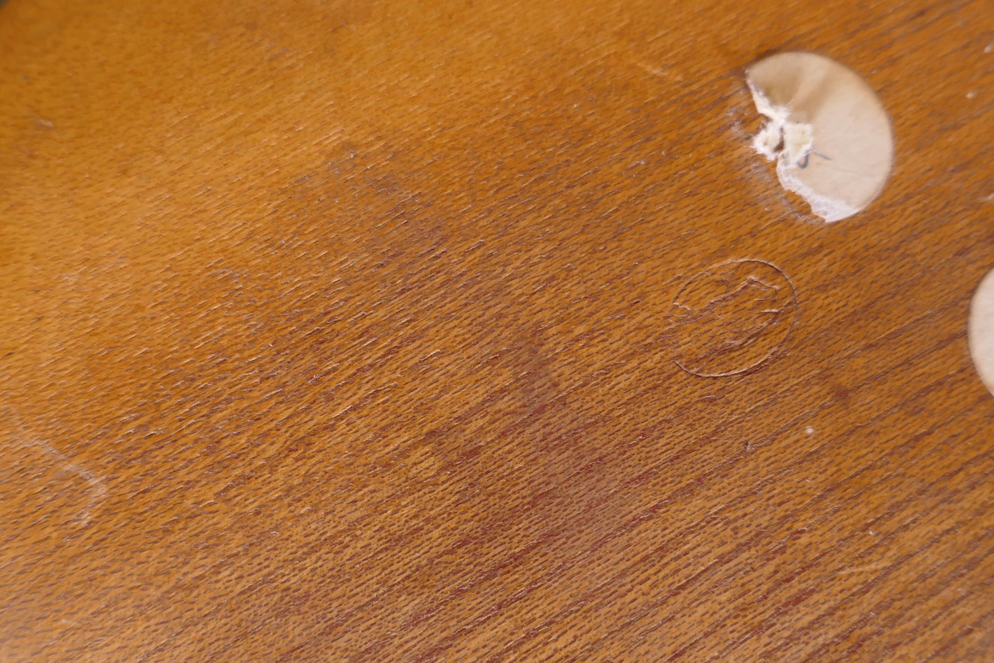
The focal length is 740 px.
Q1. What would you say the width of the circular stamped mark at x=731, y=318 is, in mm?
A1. 15 mm

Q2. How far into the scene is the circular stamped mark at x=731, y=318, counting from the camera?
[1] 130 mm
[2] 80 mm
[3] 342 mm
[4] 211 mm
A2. [2]

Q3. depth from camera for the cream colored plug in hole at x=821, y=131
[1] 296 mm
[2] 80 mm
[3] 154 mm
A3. [2]

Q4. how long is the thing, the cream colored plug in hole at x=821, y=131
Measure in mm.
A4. 19 mm

